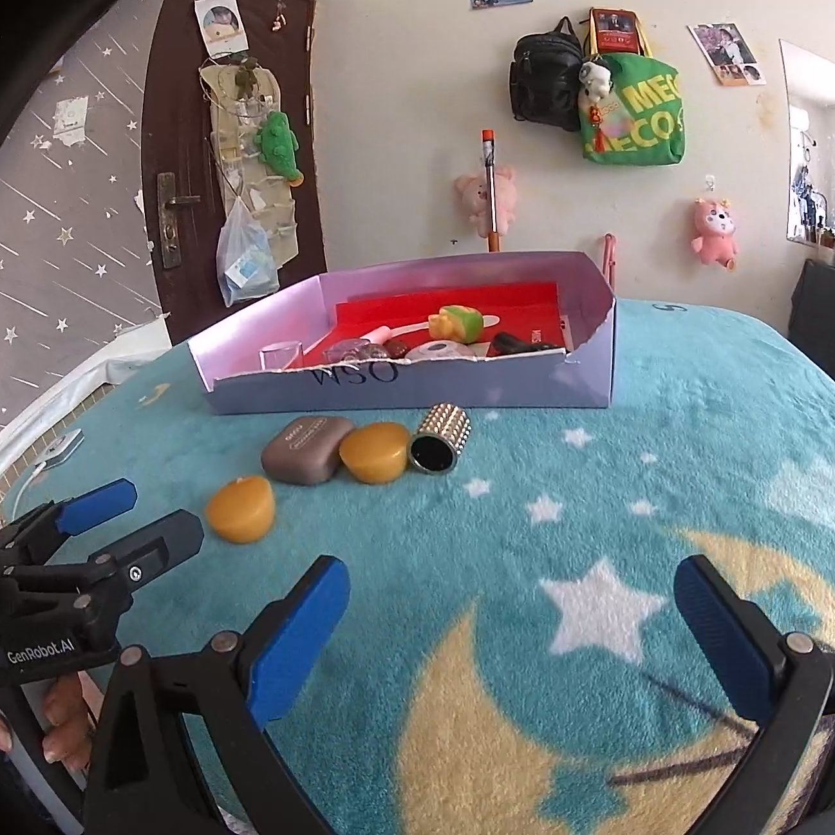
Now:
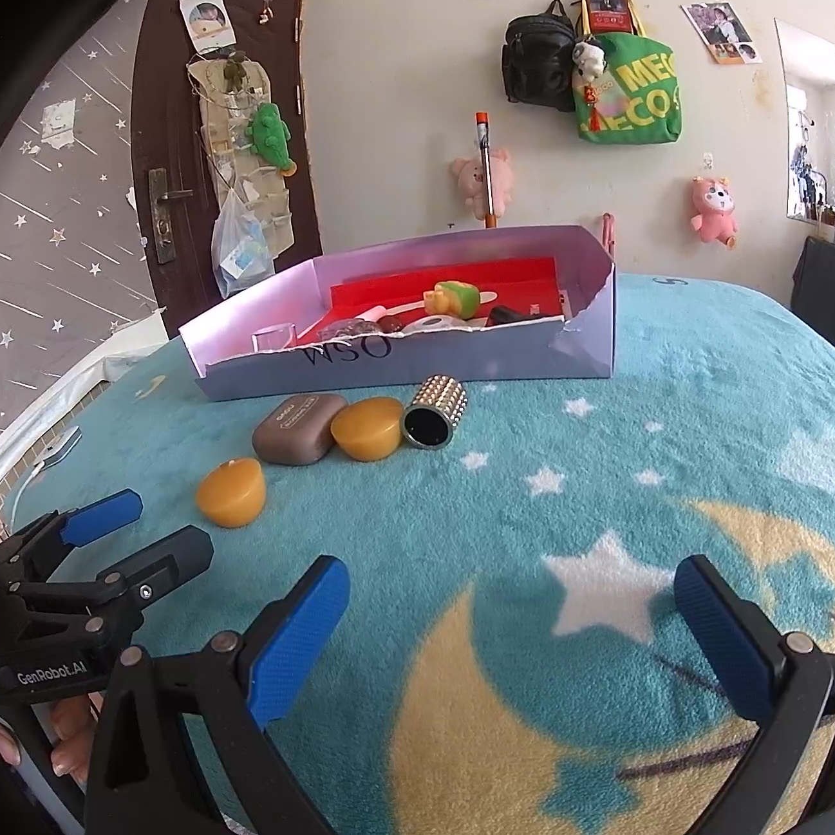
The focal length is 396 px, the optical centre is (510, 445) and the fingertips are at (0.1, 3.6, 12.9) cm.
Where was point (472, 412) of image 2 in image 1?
[476, 439]
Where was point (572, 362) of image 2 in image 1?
[571, 393]
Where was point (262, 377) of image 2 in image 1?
[270, 394]
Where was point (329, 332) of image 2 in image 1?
[335, 352]
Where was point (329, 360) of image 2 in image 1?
[336, 382]
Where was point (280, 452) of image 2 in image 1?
[289, 472]
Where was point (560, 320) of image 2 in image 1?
[561, 352]
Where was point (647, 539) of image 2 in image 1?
[639, 566]
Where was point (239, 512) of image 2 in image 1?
[248, 529]
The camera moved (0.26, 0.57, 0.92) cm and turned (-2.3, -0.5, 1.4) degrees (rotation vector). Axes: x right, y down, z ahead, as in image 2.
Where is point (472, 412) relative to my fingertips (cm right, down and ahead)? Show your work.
Same point in image 1: (476, 439)
Lens distortion: small
With the camera's turn undone = (476, 439) rotated by (2.3, 0.5, -1.4) degrees = (479, 424)
Parallax in y = 424 - 412 = 12 px
Pixels from centre = 424 - 445 = -21 px
Depth = (focal length × move down - pixels from centre × move ahead) / parallax = (396 × 0.57 - (-21) × 0.92) / 12 = (225.72 - (-19.32)) / 12 = 245.04 / 12 = 20.4 cm
Right of the camera = (x - centre x) × depth / focal length = (472 - 510) × 20.4 / 396 = -2.0 cm
Down from the camera = (y - centre y) × depth / focal length = (412 - 445) × 20.4 / 396 = -1.7 cm
Offset = (right, down, depth) - fingertips = (-2.0, -1.7, 20.4) - (0.1, 3.6, 12.9) = (-2.1, -5.3, 7.5) cm
Would the fingertips close on that exact spot? no
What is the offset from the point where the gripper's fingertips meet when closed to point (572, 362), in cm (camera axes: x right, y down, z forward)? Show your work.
Same point in image 1: (571, 393)
Lens distortion: small
With the camera's turn undone = (571, 393) rotated by (2.3, 0.5, -1.4) degrees = (573, 375)
Parallax in y = 375 - 362 = 13 px
Pixels from centre = 375 - 445 = -70 px
Depth = (focal length × move down - pixels from centre × move ahead) / parallax = (396 × 0.57 - (-70) × 0.92) / 13 = (225.72 - (-64.4)) / 13 = 290.12 / 13 = 22.3 cm
Right of the camera = (x - centre x) × depth / focal length = (572 - 510) × 22.3 / 396 = 3.5 cm
Down from the camera = (y - centre y) × depth / focal length = (362 - 445) × 22.3 / 396 = -4.7 cm
Offset = (right, down, depth) - fingertips = (3.5, -4.7, 22.3) - (0.1, 3.6, 12.9) = (3.4, -8.3, 9.4) cm
Would the fingertips close on that exact spot? no
